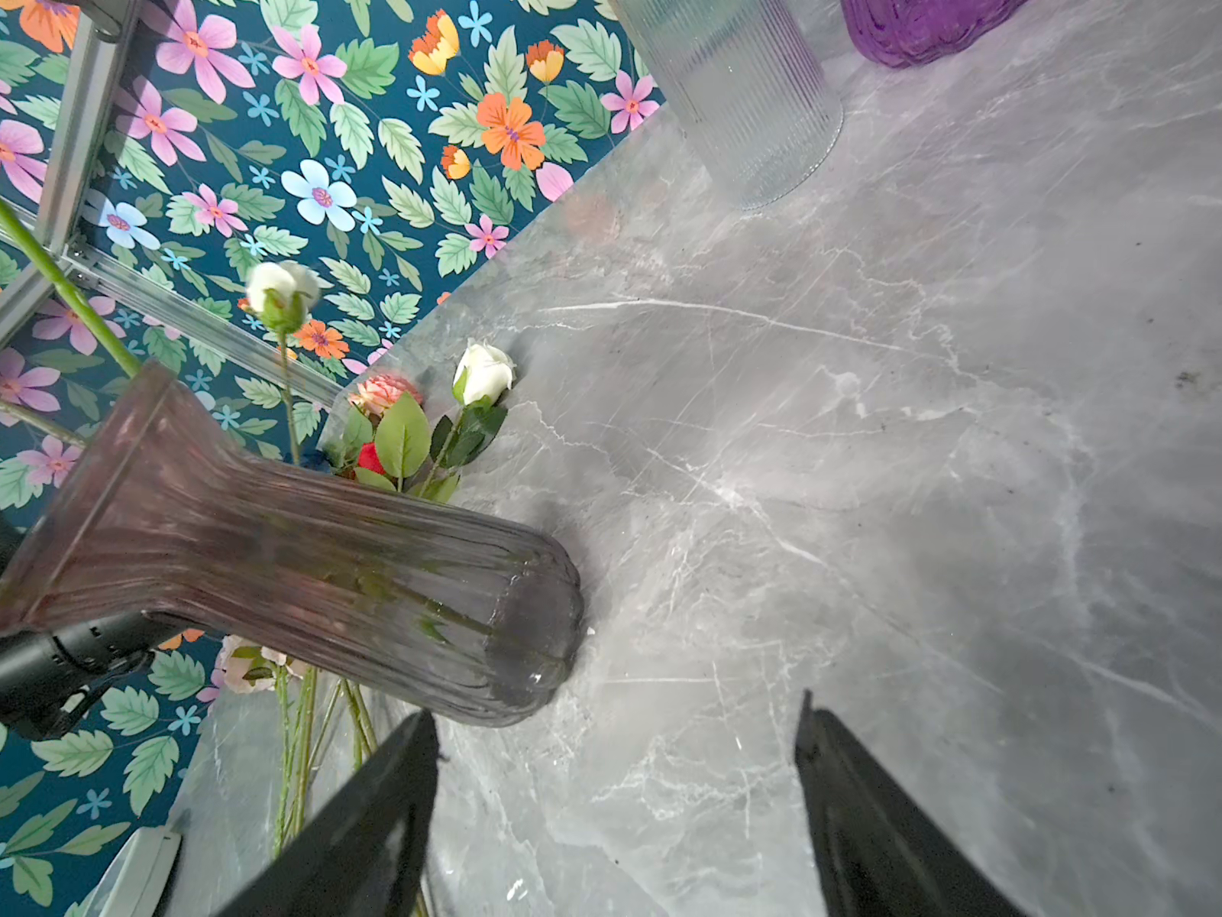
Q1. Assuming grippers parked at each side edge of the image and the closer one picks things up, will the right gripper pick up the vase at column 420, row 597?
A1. no

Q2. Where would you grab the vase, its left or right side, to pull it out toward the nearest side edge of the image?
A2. left

